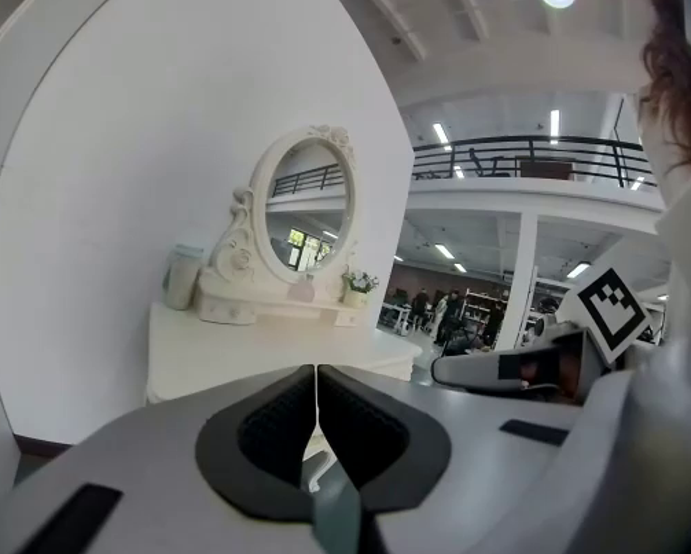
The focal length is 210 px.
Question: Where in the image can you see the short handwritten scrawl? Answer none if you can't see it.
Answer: none

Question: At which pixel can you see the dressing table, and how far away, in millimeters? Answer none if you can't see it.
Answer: (278, 338), 565 mm

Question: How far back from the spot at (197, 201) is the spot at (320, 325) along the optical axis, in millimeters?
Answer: Approximately 338 mm.

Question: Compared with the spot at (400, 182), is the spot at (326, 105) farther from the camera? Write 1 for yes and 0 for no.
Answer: 0

